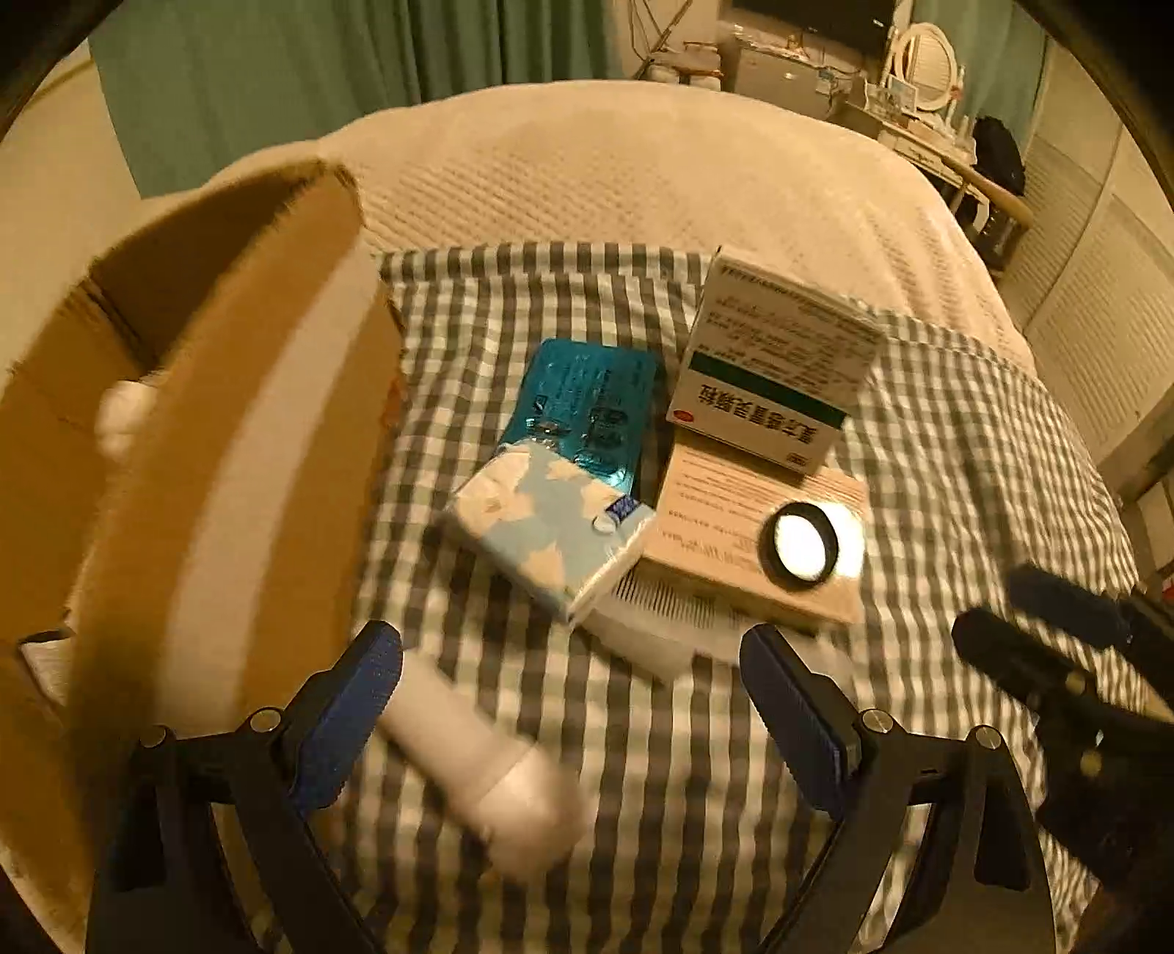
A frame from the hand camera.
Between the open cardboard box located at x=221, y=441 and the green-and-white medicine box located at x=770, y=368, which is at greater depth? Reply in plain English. Between the open cardboard box located at x=221, y=441 and the green-and-white medicine box located at x=770, y=368, the one lying at greater depth is the green-and-white medicine box.
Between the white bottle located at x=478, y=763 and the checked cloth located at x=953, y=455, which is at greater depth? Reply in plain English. Between the white bottle located at x=478, y=763 and the checked cloth located at x=953, y=455, the one lying at greater depth is the checked cloth.
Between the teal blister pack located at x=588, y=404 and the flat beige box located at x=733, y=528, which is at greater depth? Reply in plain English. Between the teal blister pack located at x=588, y=404 and the flat beige box located at x=733, y=528, the one lying at greater depth is the teal blister pack.
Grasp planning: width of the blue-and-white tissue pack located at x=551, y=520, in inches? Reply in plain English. To fit around the blue-and-white tissue pack located at x=551, y=520, the fingers should spread 2.0 inches.
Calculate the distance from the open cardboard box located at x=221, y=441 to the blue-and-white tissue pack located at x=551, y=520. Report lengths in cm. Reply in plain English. Between the open cardboard box located at x=221, y=441 and the blue-and-white tissue pack located at x=551, y=520, the distance is 11.3 centimeters.
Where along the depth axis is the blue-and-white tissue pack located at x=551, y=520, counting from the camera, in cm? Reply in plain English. Relative to the camera, the blue-and-white tissue pack located at x=551, y=520 sits at a depth of 16.3 centimeters.
